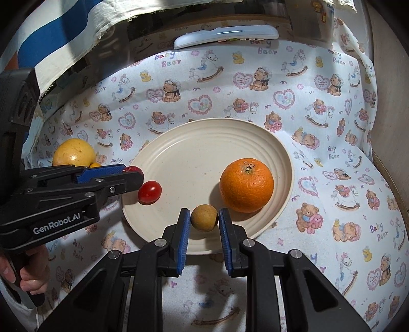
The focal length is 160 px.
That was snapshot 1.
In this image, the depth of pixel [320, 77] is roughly 6.2 in.
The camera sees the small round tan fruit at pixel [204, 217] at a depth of 4.6 in.
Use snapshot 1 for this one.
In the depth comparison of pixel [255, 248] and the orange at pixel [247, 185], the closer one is pixel [255, 248].
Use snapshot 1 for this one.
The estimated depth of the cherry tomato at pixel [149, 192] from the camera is 6.5 in.
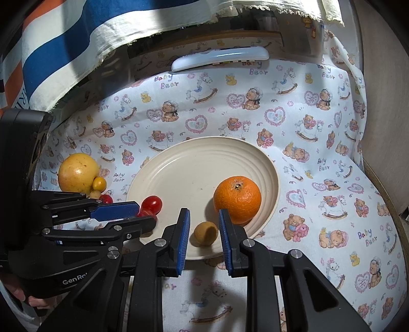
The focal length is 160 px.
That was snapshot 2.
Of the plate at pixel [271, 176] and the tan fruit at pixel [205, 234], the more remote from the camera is the plate.
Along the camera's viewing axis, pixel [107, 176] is 11.4 in out.
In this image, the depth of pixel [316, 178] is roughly 8.8 in.
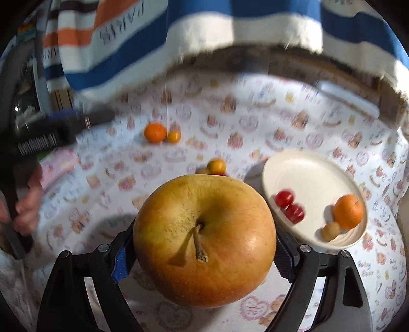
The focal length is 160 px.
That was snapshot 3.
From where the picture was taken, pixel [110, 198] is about 8.2 in away.
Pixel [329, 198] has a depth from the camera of 7.4 in.
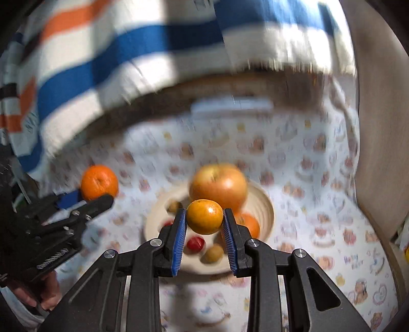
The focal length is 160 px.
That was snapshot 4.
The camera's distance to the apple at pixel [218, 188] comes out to 7.7 in.
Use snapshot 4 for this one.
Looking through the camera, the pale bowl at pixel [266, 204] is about 9.1 in away.
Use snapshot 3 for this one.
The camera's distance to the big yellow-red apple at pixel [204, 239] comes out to 2.7 in.
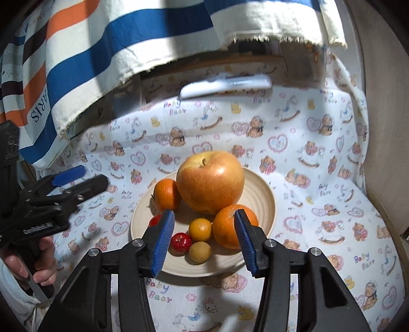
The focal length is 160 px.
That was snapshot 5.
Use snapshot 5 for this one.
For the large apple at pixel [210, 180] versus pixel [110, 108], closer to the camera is the large apple at pixel [210, 180].
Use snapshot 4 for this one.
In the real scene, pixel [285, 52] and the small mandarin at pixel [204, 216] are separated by 8.4 in, point to point.
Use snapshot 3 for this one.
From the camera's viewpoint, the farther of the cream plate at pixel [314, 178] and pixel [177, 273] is the cream plate at pixel [314, 178].
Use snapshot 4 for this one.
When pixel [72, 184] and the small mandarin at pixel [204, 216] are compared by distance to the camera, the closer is the small mandarin at pixel [204, 216].
